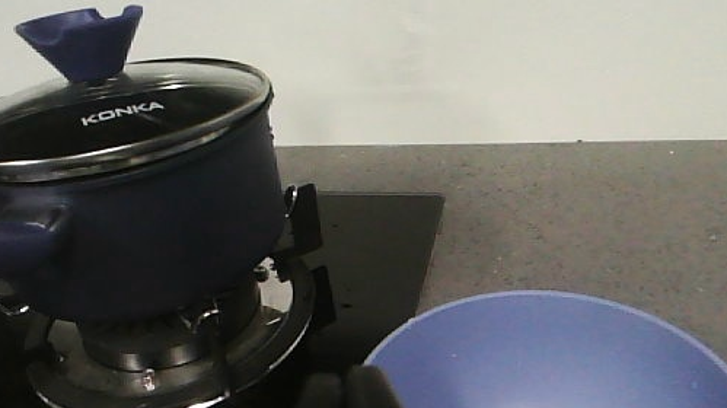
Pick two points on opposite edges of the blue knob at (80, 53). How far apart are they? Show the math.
True size ≈ 3.6 cm
Opposite edges: (78, 11), (82, 80)
Size in the image = √((82 − 78)² + (80 − 11)²) = 69 px
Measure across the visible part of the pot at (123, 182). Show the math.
True size ≈ 16.1 cm
Opposite edges: (80, 10), (80, 319)
Size in the image = 319 − 10 = 309 px
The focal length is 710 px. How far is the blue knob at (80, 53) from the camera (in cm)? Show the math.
Depth = focal length × true size ÷ size in the image = 710 × 3.6 ÷ 69 = 37.0 cm
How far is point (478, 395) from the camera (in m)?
0.34
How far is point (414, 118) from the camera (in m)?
0.65
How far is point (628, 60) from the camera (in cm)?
58.8
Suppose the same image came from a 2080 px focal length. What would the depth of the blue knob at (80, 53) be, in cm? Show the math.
Depth = focal length × true size ÷ size in the image = 2080 × 3.6 ÷ 69 = 108.5 cm
